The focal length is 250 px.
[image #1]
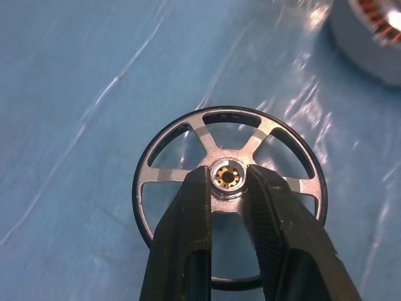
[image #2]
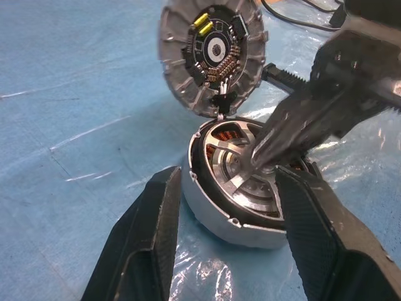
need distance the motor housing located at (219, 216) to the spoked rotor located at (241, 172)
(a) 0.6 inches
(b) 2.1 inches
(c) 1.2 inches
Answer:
c
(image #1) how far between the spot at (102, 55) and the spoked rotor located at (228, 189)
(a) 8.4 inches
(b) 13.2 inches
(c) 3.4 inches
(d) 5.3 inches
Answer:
d
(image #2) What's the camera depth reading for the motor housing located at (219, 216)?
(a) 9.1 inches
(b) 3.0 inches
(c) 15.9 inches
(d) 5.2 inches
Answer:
d
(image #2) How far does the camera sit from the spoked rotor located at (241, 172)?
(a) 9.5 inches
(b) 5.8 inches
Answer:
b
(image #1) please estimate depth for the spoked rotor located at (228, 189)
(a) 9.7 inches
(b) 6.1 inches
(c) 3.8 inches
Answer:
c
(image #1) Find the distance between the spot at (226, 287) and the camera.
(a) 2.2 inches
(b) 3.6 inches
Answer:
b
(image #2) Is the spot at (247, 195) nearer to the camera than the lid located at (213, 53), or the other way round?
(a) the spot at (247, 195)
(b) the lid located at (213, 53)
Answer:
a
